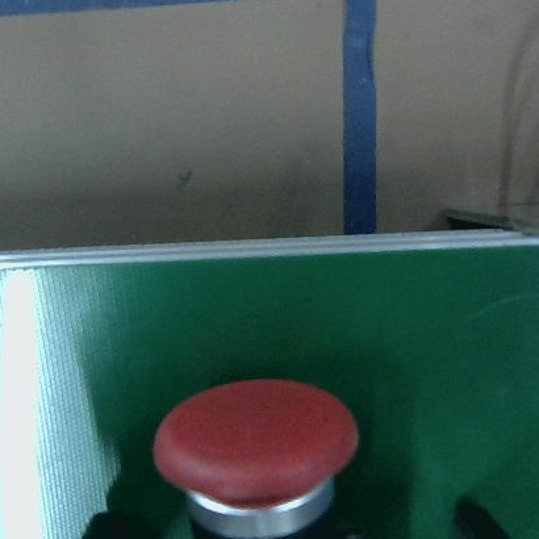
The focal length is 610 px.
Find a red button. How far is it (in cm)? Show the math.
Pixel: (251, 442)
Edges: (154, 443), (356, 443)
Apparent size = 356 - 154 = 202 px
True size ≈ 4.1 cm
Distance from the camera = focal length × true size / apparent size = 610 × 4.1 / 202 = 12.4 cm
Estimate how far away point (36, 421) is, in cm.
14.3
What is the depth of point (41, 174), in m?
0.199
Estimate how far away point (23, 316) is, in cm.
13.8
